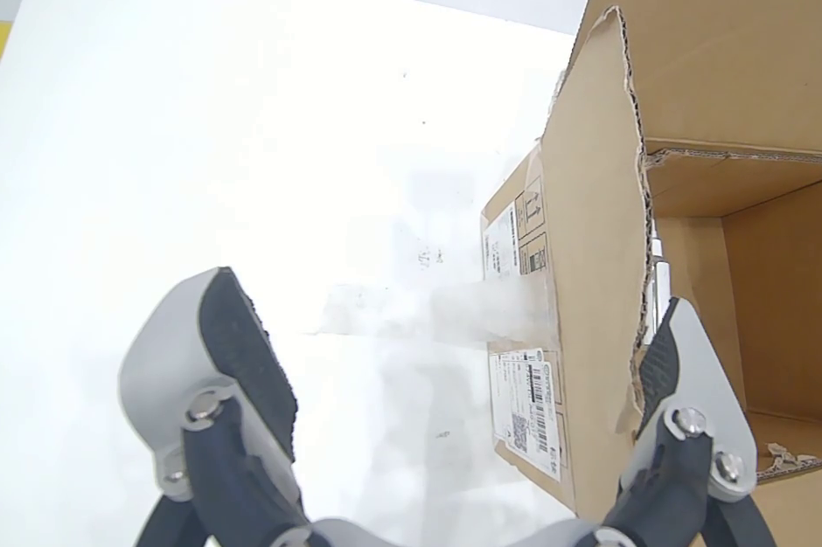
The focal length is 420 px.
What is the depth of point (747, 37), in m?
0.239
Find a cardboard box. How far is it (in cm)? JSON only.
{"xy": [735, 86], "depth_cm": 26.4}
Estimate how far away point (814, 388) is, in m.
0.388
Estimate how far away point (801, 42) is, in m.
0.243
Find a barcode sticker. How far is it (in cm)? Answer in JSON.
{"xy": [525, 420], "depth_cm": 30.7}
